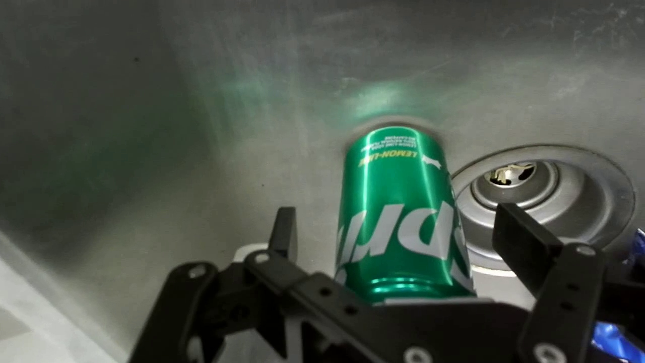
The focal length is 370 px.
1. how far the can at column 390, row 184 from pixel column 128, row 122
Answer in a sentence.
Taking depth into account, the can at column 390, row 184 and pixel column 128, row 122 are 10.5 cm apart.
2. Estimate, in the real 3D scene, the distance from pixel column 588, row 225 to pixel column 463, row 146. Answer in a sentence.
Taking depth into account, pixel column 588, row 225 and pixel column 463, row 146 are 11.2 cm apart.
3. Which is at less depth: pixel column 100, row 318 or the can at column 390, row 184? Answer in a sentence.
Depth-wise, of pixel column 100, row 318 and the can at column 390, row 184, the nearer is pixel column 100, row 318.
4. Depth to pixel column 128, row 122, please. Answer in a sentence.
The distance between the lens and pixel column 128, row 122 is 12.7 cm.
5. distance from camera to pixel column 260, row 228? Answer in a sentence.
Relative to the camera, pixel column 260, row 228 sits at a depth of 24.3 cm.
